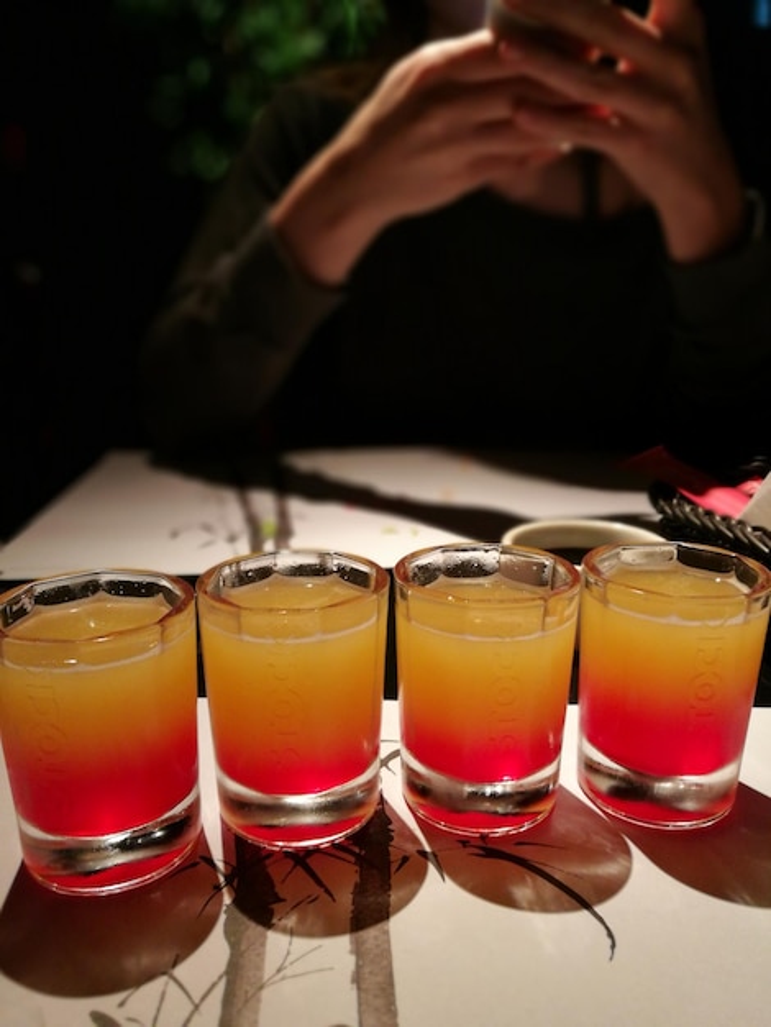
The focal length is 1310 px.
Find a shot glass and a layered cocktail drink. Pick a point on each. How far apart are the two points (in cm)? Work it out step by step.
Shot glass: pixel (483, 681), depth ≈ 29.4 cm
Layered cocktail drink: pixel (294, 691), depth ≈ 28.9 cm
Offset in the image plane ≈ 4.2 cm
Depth offset = 29.4 - 28.9 = 0.5 cm
Total distance = sqrt(offset in the image plane^2 + depth offset^2) = sqrt(4.2^2 + 0.5^2) = 4.2 cm
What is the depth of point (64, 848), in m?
0.282
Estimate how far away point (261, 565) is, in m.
0.317
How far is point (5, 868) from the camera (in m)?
0.291
